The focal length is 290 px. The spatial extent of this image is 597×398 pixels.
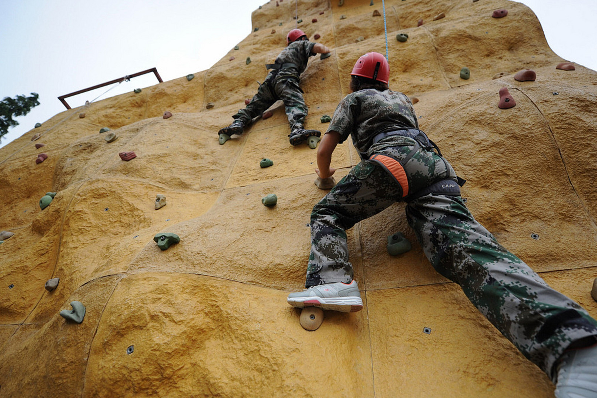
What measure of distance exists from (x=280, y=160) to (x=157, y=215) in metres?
1.13

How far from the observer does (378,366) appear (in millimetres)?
1160

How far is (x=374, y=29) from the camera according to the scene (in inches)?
180

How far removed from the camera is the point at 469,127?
1.95 m

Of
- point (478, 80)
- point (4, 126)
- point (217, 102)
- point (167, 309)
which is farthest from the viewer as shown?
point (4, 126)

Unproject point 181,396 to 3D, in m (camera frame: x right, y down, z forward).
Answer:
(-0.48, 0.81, 1.17)

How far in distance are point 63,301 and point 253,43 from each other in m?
5.44

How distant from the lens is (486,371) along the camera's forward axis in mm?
1026

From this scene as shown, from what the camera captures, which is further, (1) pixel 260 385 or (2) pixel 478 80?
(2) pixel 478 80

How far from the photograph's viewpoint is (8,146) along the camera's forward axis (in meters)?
4.54

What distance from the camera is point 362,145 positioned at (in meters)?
1.74

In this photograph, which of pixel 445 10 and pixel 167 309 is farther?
pixel 445 10

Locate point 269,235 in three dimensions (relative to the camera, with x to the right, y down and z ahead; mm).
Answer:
(-177, 235, 1808)

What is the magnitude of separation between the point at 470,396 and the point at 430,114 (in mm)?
2010

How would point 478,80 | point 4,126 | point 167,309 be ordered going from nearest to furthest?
point 167,309, point 478,80, point 4,126

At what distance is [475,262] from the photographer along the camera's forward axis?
1060 millimetres

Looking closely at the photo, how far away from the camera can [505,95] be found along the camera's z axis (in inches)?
76.3

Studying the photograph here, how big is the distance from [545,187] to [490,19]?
2.91 m

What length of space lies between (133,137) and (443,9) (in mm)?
4794

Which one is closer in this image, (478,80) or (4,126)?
(478,80)

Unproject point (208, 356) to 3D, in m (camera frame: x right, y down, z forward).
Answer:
(-0.39, 0.69, 1.25)

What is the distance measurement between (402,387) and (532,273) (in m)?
0.64

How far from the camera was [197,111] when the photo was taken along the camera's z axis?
4.38 m
